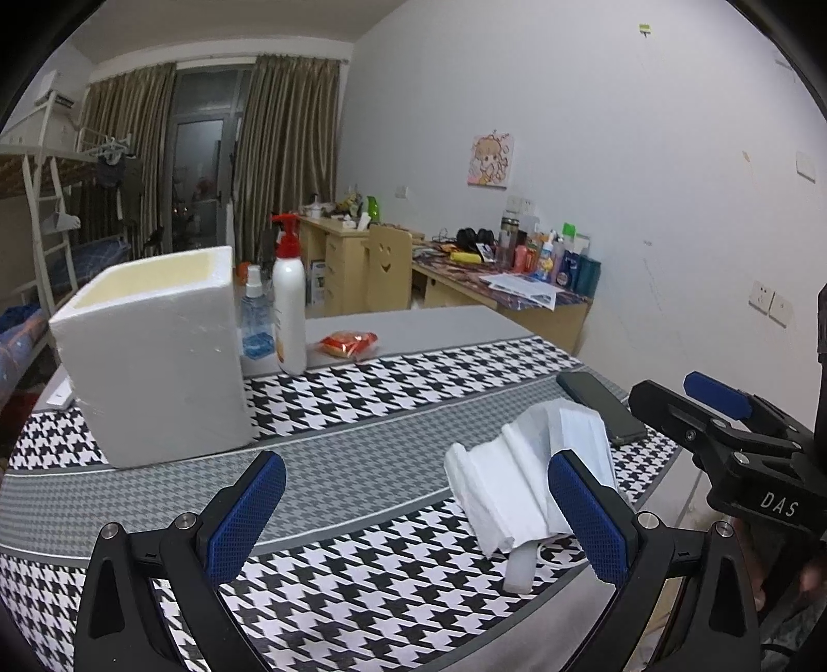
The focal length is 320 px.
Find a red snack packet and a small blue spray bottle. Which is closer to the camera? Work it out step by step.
Red snack packet: pixel (349, 343), depth ≈ 44.0 cm
Small blue spray bottle: pixel (255, 321), depth ≈ 39.5 cm
Compare the depths: 39.5 < 44.0
Answer: small blue spray bottle
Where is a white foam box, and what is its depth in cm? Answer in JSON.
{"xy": [154, 356], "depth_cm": 18.3}
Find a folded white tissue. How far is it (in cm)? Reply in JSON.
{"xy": [495, 490], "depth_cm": 24.1}
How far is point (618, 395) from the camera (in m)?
0.449
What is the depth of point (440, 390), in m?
0.405
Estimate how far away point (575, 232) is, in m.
1.113
